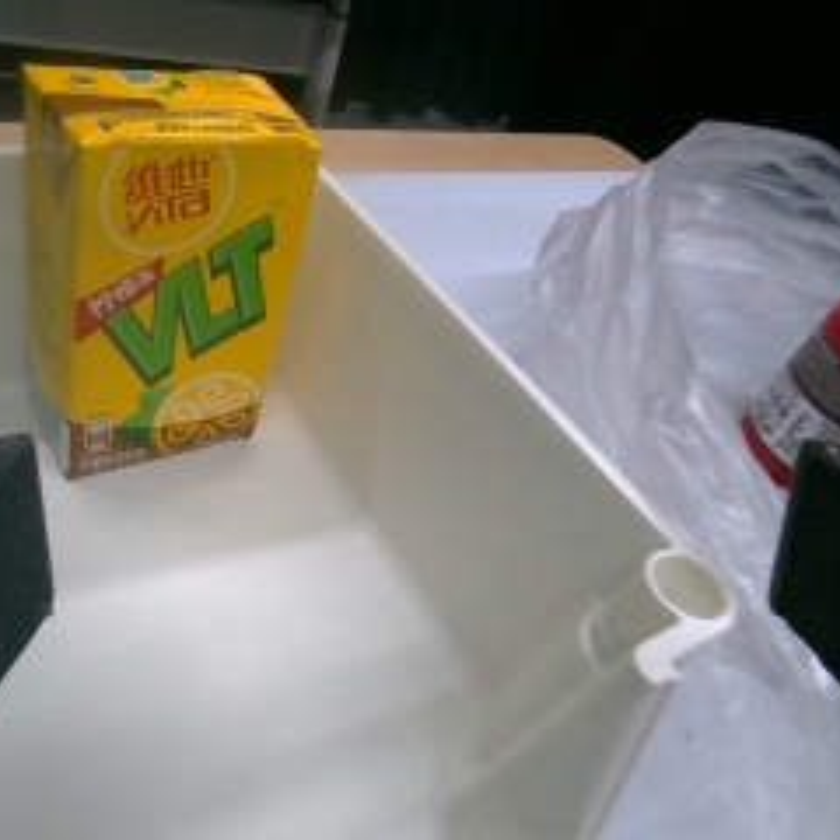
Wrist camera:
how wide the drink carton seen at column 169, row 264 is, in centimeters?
7.1 centimeters
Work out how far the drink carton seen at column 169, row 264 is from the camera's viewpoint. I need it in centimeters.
19.3 centimeters
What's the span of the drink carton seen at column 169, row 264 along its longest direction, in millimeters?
109 millimeters
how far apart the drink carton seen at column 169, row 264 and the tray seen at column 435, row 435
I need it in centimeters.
8.5 centimeters
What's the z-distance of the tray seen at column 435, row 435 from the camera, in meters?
0.211 meters
